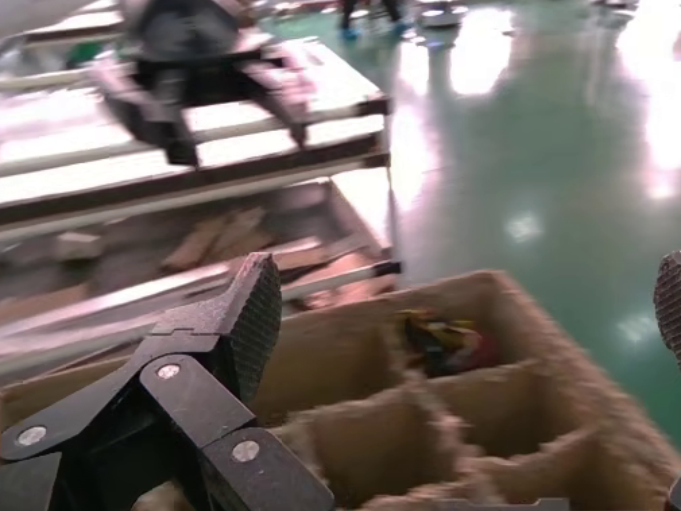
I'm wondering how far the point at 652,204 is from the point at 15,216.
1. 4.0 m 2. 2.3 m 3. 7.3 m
2
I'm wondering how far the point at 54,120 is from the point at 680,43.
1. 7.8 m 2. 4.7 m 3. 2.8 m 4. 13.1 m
2
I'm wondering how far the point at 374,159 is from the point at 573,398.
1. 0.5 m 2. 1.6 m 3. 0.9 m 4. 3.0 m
3
